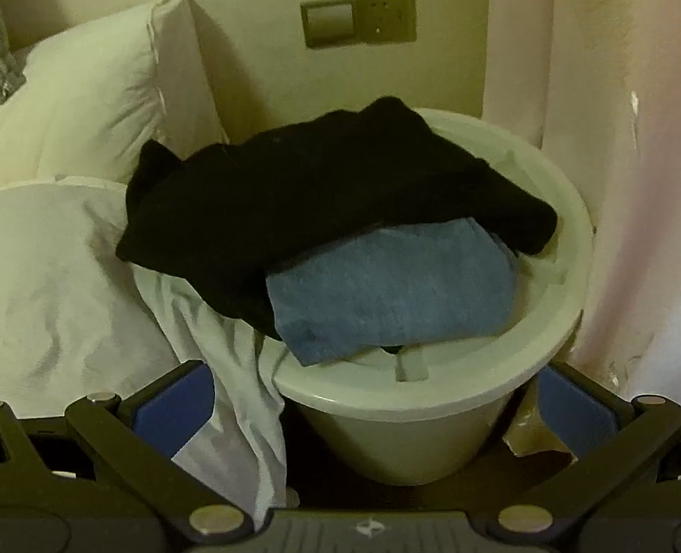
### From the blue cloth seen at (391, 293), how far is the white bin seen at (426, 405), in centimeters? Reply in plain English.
The distance of the blue cloth seen at (391, 293) from the white bin seen at (426, 405) is about 11 cm.

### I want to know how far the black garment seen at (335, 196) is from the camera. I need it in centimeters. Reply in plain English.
Along the camera's viewing axis, the black garment seen at (335, 196) is 52 cm out.

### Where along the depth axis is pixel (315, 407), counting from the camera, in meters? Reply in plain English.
From the lens, pixel (315, 407) is about 0.51 m away.

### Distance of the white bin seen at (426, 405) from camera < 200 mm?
No.

